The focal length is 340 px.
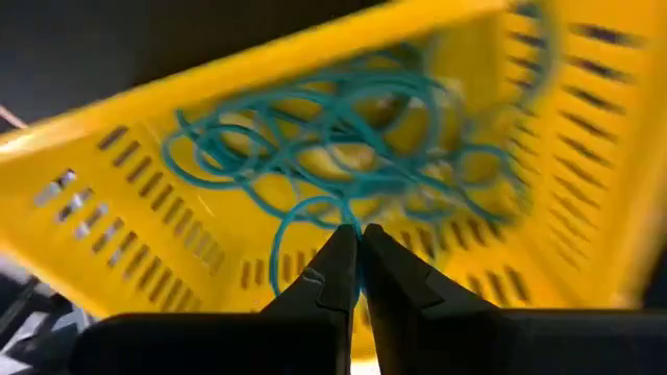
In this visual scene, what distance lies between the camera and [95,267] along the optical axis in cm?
10.8

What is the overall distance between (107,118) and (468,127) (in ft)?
0.365

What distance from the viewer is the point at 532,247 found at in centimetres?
13.4

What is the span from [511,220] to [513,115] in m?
0.047

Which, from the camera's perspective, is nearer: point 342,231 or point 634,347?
point 634,347

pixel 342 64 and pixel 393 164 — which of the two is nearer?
pixel 342 64

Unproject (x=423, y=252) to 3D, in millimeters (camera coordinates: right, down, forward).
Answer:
(38, 27, 144)

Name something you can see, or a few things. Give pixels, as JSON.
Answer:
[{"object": "blue rubber band", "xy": [297, 213]}, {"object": "yellow basket", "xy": [584, 156]}]

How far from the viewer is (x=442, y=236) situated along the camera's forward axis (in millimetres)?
148

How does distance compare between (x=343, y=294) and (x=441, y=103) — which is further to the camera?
(x=441, y=103)

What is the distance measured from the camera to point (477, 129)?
0.407 feet

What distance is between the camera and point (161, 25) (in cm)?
11.1

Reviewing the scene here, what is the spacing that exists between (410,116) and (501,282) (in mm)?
74

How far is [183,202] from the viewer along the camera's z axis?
0.145m

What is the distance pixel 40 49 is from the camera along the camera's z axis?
4.60 inches

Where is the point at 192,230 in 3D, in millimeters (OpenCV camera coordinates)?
(-62, 18, 148)

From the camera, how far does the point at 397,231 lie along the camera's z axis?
151mm

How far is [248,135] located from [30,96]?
87 mm
